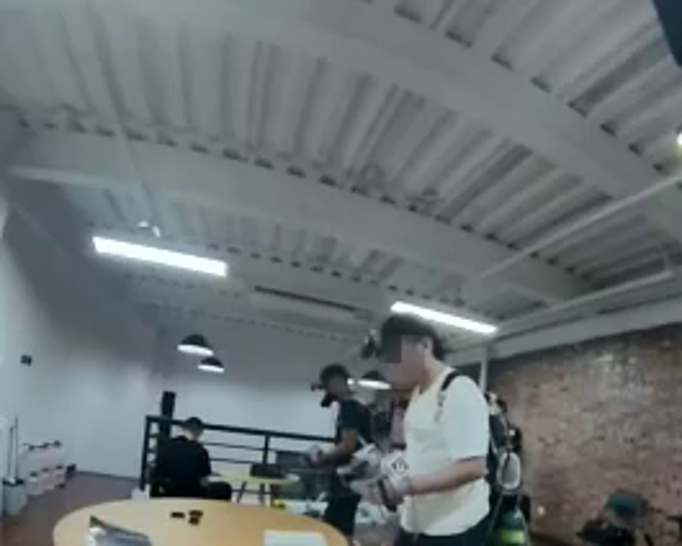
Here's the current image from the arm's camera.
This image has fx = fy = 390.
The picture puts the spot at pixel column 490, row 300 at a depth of 4.48 meters.
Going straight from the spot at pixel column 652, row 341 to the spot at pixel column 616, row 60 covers 2.41 meters.
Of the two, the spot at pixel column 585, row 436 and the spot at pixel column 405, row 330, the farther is the spot at pixel column 585, row 436.
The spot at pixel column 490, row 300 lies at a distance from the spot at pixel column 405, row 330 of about 3.50 meters.
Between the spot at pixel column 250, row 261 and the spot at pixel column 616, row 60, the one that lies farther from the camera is the spot at pixel column 250, row 261.
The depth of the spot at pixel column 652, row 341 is 2.65 meters.
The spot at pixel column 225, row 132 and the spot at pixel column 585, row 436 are 3.94 meters apart.
